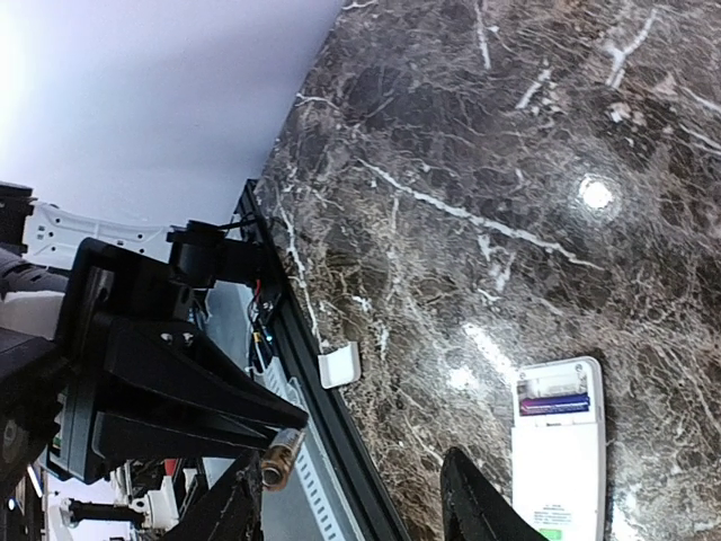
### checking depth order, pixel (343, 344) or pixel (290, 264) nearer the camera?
Pixel (343, 344)

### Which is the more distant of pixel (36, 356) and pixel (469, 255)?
Pixel (469, 255)

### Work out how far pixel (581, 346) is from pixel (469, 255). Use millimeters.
107 millimeters

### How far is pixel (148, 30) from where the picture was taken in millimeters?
456 millimeters

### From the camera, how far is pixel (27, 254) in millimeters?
342 millimeters

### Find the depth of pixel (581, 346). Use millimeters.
190 millimeters

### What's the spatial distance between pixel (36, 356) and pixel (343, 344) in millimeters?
316 millimeters

